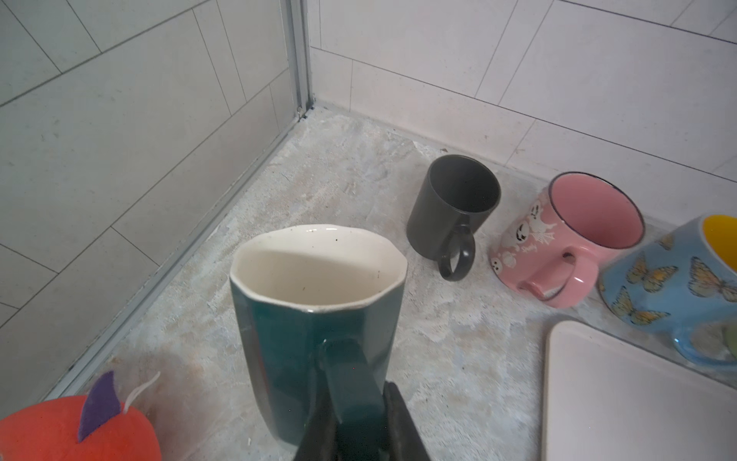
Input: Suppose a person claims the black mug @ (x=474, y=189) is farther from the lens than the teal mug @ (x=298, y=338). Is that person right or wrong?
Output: right
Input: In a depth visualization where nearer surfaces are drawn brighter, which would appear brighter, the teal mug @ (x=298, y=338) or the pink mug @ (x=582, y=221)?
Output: the teal mug
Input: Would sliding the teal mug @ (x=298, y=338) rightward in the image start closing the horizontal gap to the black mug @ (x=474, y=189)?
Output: yes
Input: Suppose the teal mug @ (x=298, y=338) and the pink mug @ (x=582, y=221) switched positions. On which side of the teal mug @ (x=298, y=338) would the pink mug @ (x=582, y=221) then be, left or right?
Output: left
